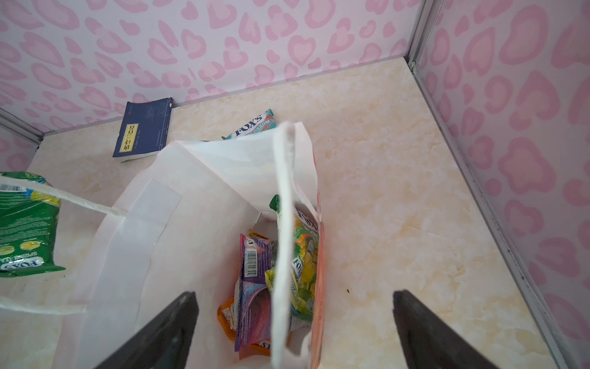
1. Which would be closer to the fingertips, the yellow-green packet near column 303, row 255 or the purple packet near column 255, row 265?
The yellow-green packet.
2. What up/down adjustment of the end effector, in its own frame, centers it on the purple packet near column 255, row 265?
Down: 13.6 cm.
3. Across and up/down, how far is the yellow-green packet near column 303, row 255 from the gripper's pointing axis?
Right: 1.6 cm, down: 10.3 cm.
